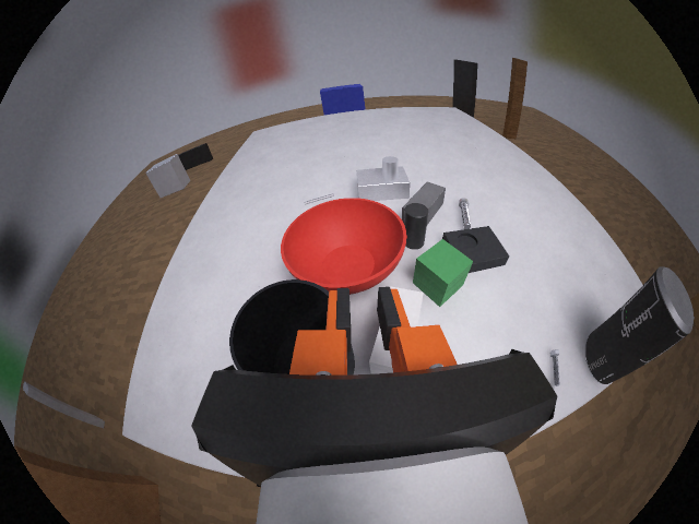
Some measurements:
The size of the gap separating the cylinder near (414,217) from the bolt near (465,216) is 5.8 cm.
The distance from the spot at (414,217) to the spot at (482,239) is 9.2 cm.
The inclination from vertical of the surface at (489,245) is 90°.
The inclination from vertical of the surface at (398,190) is 0°.
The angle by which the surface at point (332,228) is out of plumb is 40°.
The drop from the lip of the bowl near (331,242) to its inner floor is 4.6 cm.
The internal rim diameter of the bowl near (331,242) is 11.8 cm.
